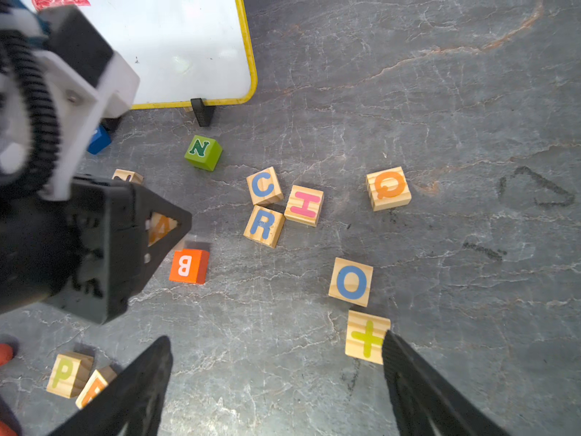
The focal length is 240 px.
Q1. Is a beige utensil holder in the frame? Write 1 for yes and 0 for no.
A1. 0

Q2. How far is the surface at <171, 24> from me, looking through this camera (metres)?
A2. 0.228

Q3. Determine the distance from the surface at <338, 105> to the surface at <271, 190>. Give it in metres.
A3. 0.118

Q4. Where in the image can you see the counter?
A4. <454, 113>

